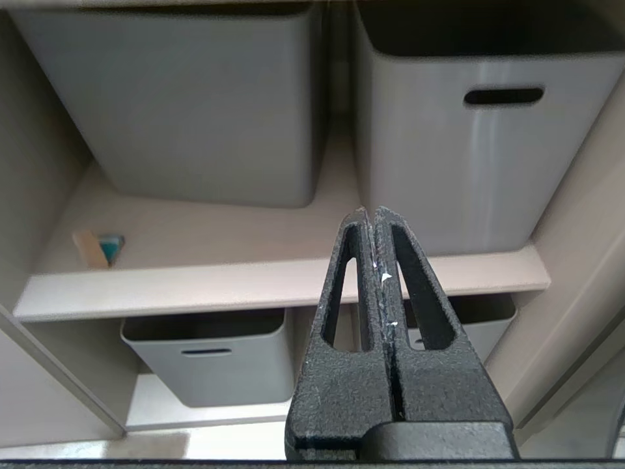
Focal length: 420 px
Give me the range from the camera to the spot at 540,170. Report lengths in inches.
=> 17.8in
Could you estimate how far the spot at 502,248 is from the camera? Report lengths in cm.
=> 56.8cm
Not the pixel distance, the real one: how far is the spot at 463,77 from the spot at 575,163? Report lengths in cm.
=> 20.7cm
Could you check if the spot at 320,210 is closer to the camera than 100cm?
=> yes
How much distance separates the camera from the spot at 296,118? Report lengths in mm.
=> 525mm
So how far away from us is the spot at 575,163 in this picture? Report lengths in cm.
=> 46.2cm
